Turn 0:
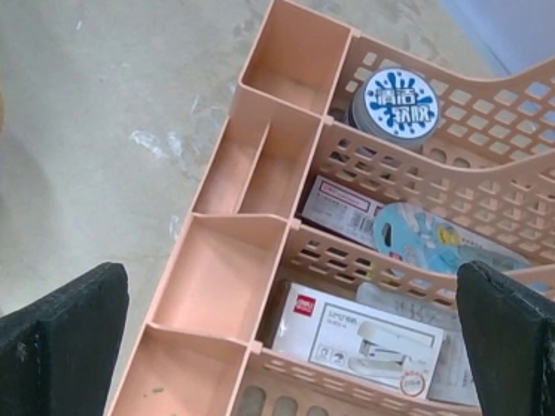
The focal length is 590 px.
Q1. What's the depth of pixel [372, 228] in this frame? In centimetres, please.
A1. approx. 45.1 cm

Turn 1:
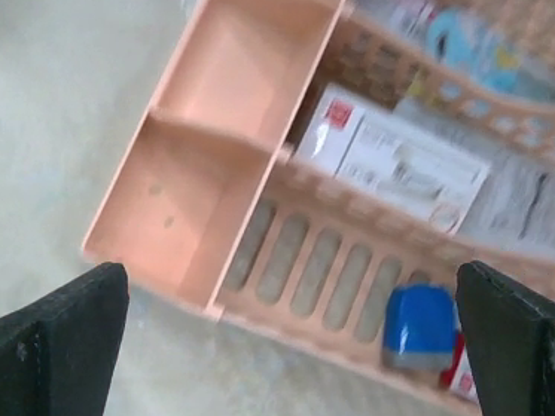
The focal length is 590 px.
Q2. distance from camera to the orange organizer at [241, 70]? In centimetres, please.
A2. approx. 33.5 cm

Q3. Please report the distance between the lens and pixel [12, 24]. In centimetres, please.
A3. approx. 32.7 cm

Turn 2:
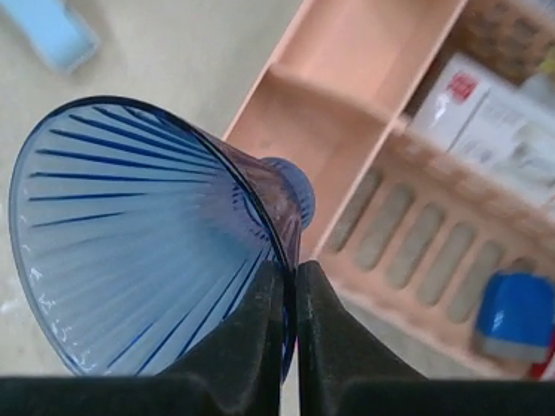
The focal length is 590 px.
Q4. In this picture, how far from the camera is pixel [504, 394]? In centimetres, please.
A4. approx. 3.3 cm

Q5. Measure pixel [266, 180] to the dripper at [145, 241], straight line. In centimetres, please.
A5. approx. 5.9 cm

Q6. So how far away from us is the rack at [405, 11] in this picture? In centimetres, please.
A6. approx. 32.2 cm

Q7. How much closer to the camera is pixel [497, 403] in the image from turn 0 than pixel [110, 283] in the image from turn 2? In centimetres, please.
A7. 7.0 cm

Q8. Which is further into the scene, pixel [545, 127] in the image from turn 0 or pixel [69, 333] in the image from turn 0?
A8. pixel [545, 127] in the image from turn 0

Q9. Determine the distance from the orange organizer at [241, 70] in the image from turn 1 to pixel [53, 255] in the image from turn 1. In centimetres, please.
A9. approx. 14.8 cm

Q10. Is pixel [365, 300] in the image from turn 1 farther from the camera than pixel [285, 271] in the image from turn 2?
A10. yes

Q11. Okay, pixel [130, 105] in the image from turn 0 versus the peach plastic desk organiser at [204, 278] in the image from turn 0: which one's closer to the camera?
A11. the peach plastic desk organiser at [204, 278] in the image from turn 0

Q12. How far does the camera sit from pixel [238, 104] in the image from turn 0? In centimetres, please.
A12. approx. 41.1 cm

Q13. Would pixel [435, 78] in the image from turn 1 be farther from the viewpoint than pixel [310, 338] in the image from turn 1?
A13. no

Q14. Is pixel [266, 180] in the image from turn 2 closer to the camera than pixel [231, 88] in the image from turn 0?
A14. yes

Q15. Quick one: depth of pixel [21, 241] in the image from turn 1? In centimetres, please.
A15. approx. 32.6 cm

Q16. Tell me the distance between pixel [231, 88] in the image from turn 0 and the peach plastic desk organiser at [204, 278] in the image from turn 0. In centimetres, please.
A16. approx. 17.3 cm

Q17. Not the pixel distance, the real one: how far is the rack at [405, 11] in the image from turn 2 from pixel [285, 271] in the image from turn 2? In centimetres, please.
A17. approx. 23.6 cm

